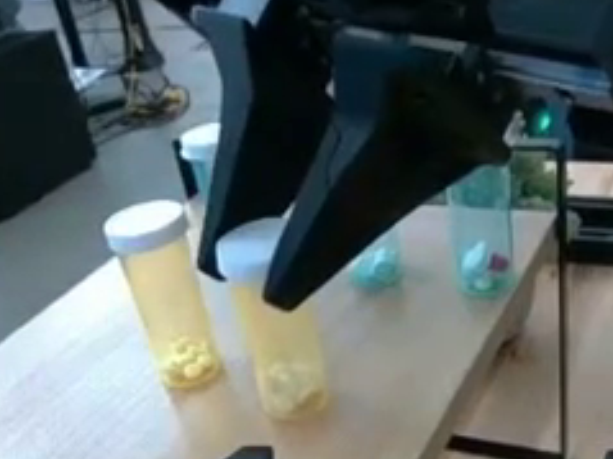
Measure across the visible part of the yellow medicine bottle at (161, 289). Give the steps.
Real span ≈ 6.5 cm
Edge pixels: (140, 206), (186, 388)
Span in the image = √((186 − 140)² + (388 − 206)²) = 188 px
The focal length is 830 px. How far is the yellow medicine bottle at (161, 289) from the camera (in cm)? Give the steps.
Depth = focal length × real span / span in the image = 830 × 6.5 / 188 = 28.7 cm
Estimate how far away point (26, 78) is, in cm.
312.4
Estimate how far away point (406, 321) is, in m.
0.31
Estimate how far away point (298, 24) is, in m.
0.26
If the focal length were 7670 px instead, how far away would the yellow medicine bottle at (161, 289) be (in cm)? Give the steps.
Depth = focal length × real span / span in the image = 7670 × 6.5 / 188 = 265.2 cm
